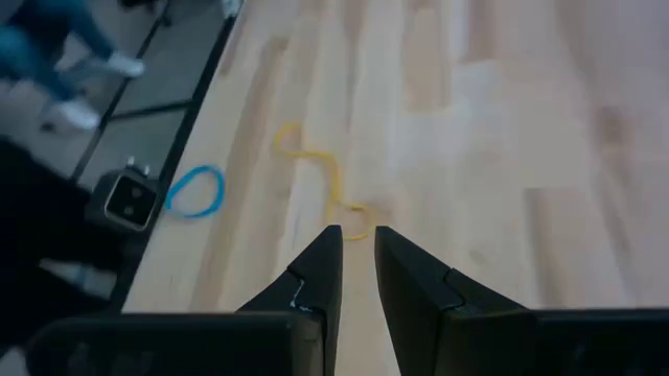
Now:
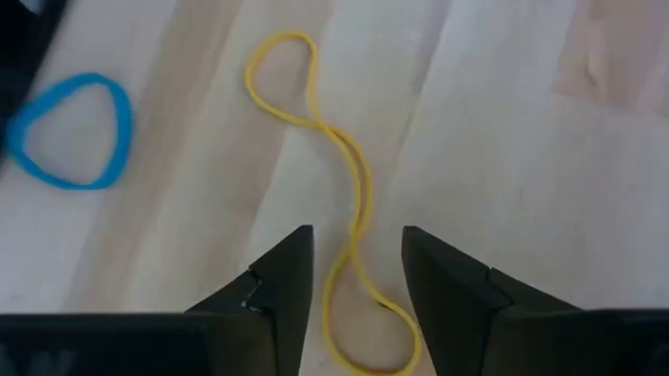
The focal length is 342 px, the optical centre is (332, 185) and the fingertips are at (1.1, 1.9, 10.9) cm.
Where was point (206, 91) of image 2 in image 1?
[257, 157]
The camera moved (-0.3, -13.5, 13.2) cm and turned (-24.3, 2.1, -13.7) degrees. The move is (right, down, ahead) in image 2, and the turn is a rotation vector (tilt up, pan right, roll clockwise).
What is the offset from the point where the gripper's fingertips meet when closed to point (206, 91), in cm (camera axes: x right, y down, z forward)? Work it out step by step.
Same point in image 1: (257, 157)
Lens distortion: small
Corrected for the turn = (257, 157) rotated by (24.3, -2.1, 13.7) degrees = (261, -27)
Parallax in y = -27 − 91 = -118 px
Pixels from centre = -27 − 185 = -212 px
Depth = (focal length × move down − pixels from centre × move ahead) ÷ parallax = (342 × (-13.5) − (-212) × 13.2) ÷ (-118) = (-4617 − (-2798.4)) ÷ (-118) = -1818.6 ÷ (-118) = 15.4 cm
Right of the camera = (x − centre x) × depth ÷ focal length = (206 − 332) × 15.4 ÷ 342 = -5.7 cm
Down from the camera = (y − centre y) × depth ÷ focal length = (91 − 185) × 15.4 ÷ 342 = -4.2 cm
From the fingertips = (right, down, depth) − fingertips = (-5.7, -4.2, 15.4) − (1.1, 1.9, 10.9) = (-6.8, -6.1, 4.5) cm
Would the fingertips close on that exact spot? no
